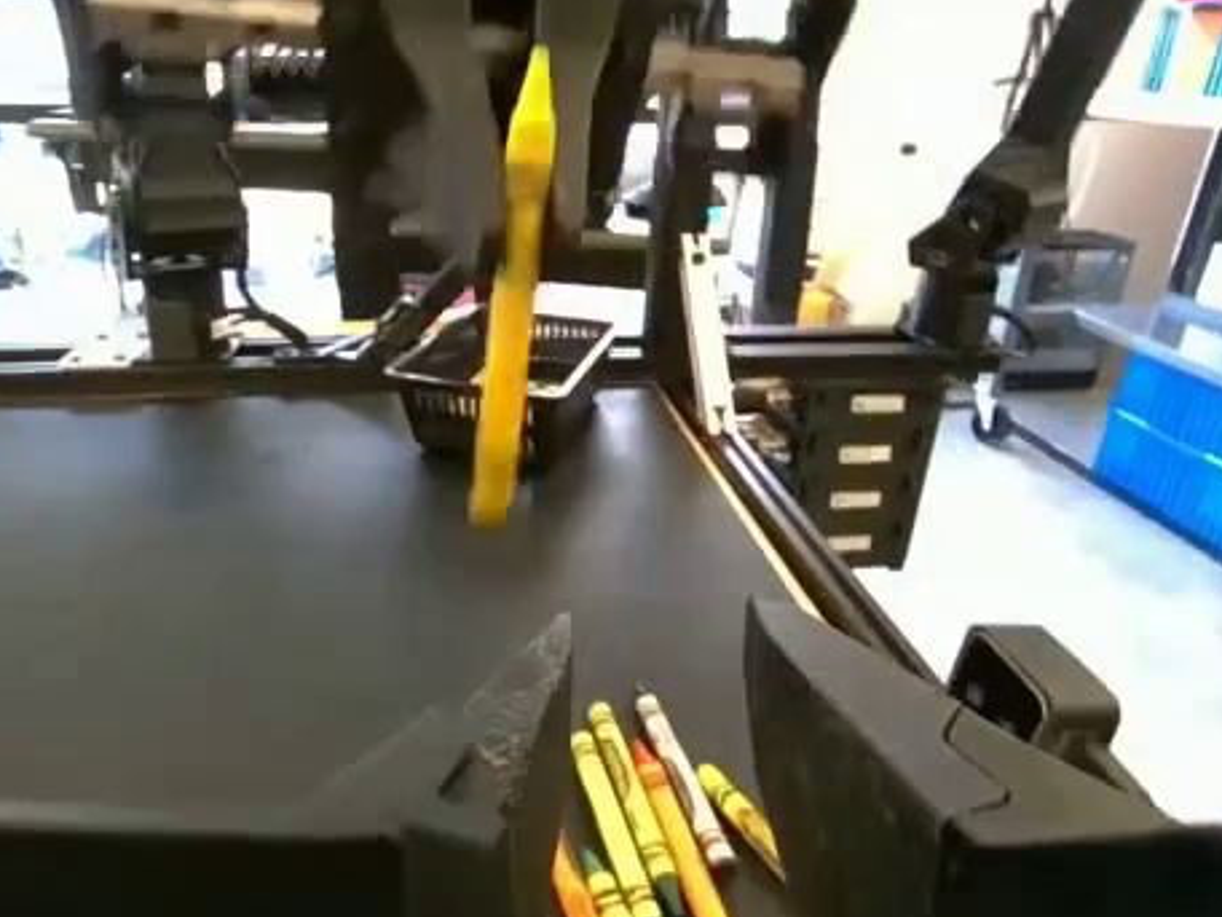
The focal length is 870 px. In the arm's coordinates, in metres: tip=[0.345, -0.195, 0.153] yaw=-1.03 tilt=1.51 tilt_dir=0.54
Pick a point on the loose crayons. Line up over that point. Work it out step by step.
Loose crayons: pixel (636, 816)
Where the gripper would land: below the image
Gap right in the image ~ 0.025 m
Gap up in the image ~ 0.119 m
Image right, in the arm's axes = (cos(yaw), sin(yaw)) = (cos(-1.03), sin(-1.03)) = (0.515, -0.857)
Image up, in the arm's axes = (-sin(yaw), cos(yaw)) = (0.857, 0.515)
Move = gap right * image right + gap up * image up = 0.025 * (0.515, -0.857) + 0.119 * (0.857, 0.515) = (0.115, 0.040) m
Goal = tip + move = (0.345, -0.195) + (0.115, 0.040) = (0.460, -0.155) m
Distance to move = sqrt(0.115**2 + 0.040**2) = 0.122 m
Lined up already (within 0.02 m)? 0.122 >= 0.02, so no
